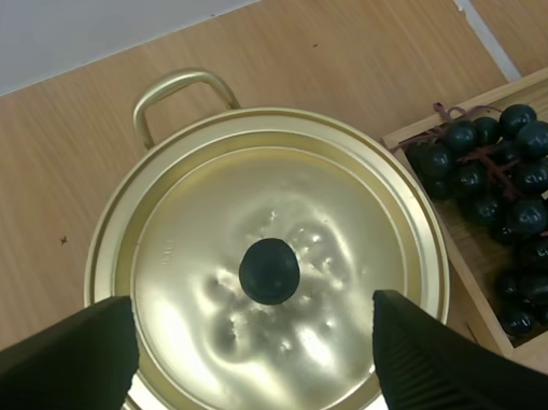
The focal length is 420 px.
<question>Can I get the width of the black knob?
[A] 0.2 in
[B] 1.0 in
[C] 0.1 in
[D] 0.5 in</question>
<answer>B</answer>
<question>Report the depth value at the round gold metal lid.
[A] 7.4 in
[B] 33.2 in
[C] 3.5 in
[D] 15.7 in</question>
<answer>A</answer>
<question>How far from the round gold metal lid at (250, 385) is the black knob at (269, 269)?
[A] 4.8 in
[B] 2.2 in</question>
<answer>B</answer>
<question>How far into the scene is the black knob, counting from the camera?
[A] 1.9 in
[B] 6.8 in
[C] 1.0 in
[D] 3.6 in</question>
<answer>B</answer>
